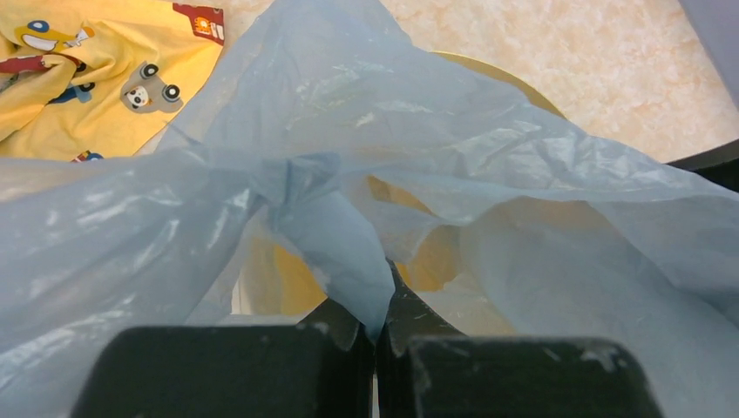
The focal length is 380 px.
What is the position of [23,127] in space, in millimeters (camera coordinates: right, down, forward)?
(-406, -94, 429)

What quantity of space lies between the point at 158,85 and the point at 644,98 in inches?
26.49

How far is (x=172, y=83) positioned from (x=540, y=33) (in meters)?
0.511

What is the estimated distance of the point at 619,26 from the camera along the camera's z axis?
0.566 metres

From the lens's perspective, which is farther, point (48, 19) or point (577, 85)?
point (577, 85)

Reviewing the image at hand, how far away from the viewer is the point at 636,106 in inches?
21.57

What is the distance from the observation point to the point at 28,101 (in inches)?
16.64

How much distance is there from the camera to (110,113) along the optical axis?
44.6 centimetres

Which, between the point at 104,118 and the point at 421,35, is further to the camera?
the point at 421,35

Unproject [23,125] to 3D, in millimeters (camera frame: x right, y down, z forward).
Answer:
(-406, -96, 428)

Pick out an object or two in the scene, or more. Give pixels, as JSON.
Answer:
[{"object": "trash bag", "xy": [392, 149]}]

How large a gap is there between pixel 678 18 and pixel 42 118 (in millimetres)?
897

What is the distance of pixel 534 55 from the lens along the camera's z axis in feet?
1.769

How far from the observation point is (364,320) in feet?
0.271

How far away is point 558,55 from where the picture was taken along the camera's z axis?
544 millimetres

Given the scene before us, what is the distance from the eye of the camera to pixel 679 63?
57.0cm

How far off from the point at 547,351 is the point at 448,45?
1.815 feet

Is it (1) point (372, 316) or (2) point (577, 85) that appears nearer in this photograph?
(1) point (372, 316)
